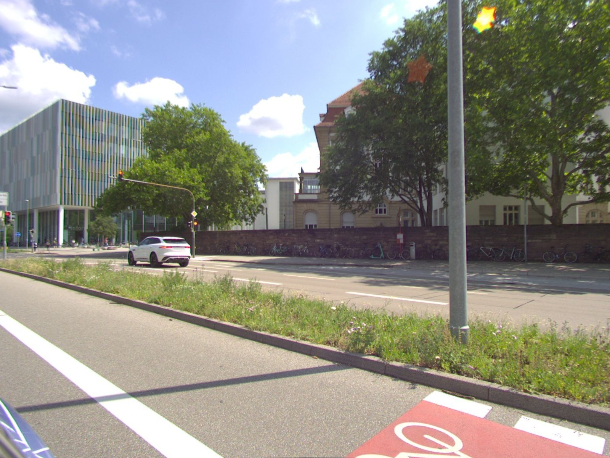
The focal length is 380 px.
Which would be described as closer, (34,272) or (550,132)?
(34,272)

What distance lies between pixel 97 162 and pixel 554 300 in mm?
86256

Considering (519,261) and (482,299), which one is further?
(519,261)

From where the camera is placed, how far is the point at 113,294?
9.06 meters

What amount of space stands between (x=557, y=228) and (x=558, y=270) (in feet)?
18.3

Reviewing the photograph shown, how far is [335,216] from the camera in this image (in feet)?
155

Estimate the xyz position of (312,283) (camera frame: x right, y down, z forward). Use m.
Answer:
(0.29, 1.90, 13.61)

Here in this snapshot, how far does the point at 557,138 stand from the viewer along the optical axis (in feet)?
56.9

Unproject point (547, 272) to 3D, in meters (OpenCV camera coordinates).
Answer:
(10.96, 1.89, 16.97)

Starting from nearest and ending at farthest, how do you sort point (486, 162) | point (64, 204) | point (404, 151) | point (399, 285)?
1. point (399, 285)
2. point (486, 162)
3. point (404, 151)
4. point (64, 204)

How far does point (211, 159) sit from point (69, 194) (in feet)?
167

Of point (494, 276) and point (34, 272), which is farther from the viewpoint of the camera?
point (494, 276)

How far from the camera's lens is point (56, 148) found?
74.7m

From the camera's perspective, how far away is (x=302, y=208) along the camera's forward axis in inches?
1869

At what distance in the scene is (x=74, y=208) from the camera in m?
78.2

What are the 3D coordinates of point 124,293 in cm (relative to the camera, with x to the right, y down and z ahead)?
(-399, 138, 850)

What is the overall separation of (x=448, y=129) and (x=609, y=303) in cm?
805

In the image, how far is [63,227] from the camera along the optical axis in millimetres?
74301

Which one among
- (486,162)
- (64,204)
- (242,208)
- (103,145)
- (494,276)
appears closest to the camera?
(494,276)

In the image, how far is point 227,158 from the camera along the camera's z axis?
41.6 meters

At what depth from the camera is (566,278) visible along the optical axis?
52.5 ft

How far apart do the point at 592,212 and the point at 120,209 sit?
2133 inches

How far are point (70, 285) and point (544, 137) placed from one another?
20139mm
